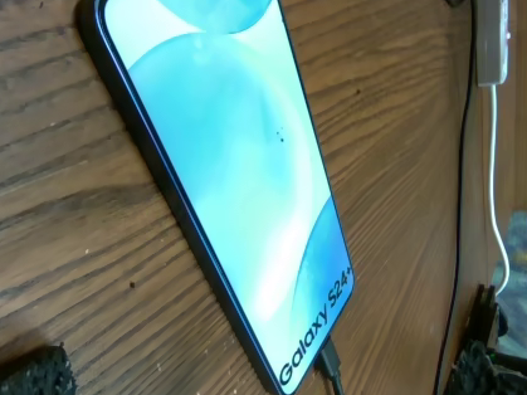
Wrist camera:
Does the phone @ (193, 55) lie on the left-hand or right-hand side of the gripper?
Left.
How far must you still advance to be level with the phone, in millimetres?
Approx. 51 mm.
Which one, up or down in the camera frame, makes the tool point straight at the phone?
Up.
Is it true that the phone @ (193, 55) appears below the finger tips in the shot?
No.
